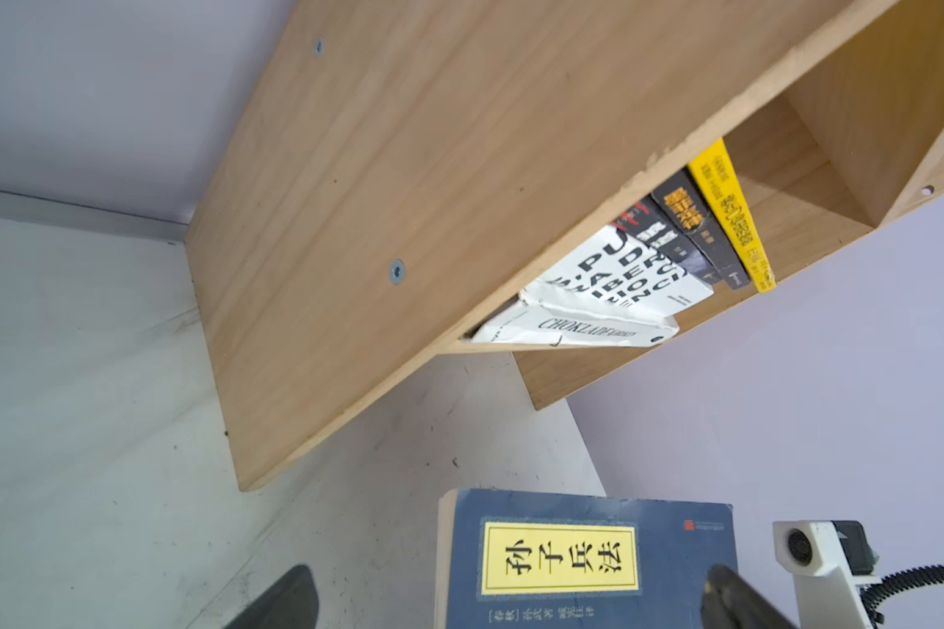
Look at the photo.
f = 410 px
Depth aside, aligning with the black book at [677, 196] needs a move of 0.063 m right and 0.069 m up.
To be in line with the yellow label at [595, 550], the fingertips should slide 0.030 m right.
Projected onto the approach axis, the distance from the fingertips to the black book at [677, 196] comes to 0.099 m.
The forward distance from the fingertips along the gripper's axis to the yellow label at [595, 550] is 0.039 m.
